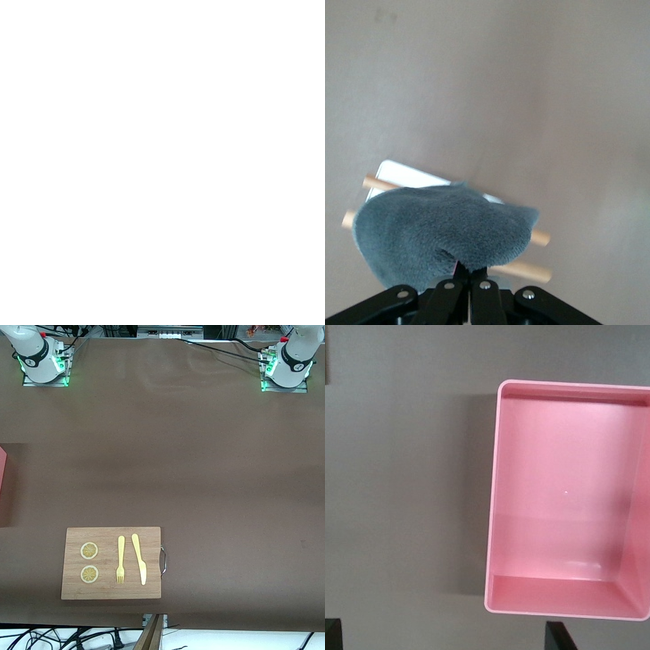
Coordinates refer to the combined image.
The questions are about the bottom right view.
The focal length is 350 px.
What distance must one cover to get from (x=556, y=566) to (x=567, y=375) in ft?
1.000

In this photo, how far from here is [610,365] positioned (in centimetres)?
52.1

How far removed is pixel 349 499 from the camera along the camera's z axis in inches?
21.93

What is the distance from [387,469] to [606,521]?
365mm

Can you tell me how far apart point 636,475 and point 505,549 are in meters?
0.239

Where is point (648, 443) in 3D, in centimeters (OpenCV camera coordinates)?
(23.9, -6.5, 52.7)

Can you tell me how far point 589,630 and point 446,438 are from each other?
418 millimetres

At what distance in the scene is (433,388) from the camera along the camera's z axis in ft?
1.720

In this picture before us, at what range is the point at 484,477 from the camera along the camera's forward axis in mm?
553

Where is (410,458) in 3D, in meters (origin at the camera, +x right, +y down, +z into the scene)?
(-0.121, -0.046, 0.545)

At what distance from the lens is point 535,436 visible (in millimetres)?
539

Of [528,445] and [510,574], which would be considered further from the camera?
[510,574]

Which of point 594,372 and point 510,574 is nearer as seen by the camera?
point 594,372

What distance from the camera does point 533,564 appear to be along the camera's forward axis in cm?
58.2

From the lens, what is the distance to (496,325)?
19.99 inches

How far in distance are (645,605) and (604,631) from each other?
14.1 cm

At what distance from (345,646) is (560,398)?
1.875 feet

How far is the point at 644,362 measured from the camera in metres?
0.521

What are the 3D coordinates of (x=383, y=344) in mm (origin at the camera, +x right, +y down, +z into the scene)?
(-154, -210, 510)

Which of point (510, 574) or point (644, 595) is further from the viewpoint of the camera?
point (510, 574)

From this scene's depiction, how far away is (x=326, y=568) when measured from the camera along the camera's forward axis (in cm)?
58.1
